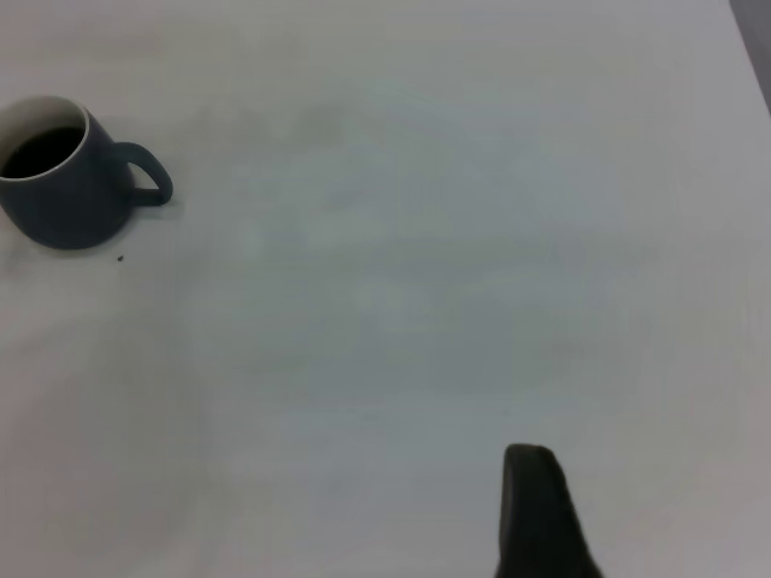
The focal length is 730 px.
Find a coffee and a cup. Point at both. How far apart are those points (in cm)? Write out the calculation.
Coffee: at (46, 149), depth ≈ 54.0 cm
Cup: at (70, 193), depth ≈ 48.8 cm
Difference across the image ≈ 5.5 cm
Depth difference = 54.0 − 48.8 = 5.2 cm
Straight-line distance = √(difference across the image² + depth difference²) = √(5.5² + 5.2²) = 7.6 cm
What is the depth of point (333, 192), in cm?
56.5
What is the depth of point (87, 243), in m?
0.54
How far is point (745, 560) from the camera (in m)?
0.43
